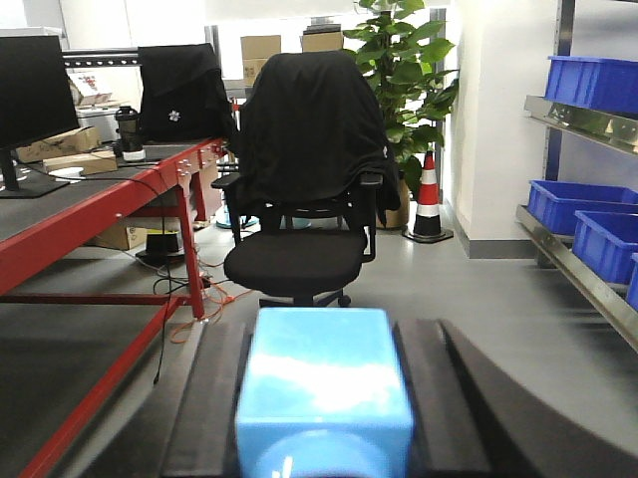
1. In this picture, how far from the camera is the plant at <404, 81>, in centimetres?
That's 264.6 centimetres.
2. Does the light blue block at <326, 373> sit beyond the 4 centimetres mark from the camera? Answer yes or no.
Yes
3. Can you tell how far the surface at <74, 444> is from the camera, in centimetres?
The depth is 154.1 centimetres.
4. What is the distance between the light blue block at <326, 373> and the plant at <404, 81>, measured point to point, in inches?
Estimated: 107.0 inches.
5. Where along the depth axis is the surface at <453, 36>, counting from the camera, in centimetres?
The camera is 298.8 centimetres from the surface at <453, 36>.
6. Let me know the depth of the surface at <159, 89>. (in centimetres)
The surface at <159, 89> sits about 215.9 centimetres away.
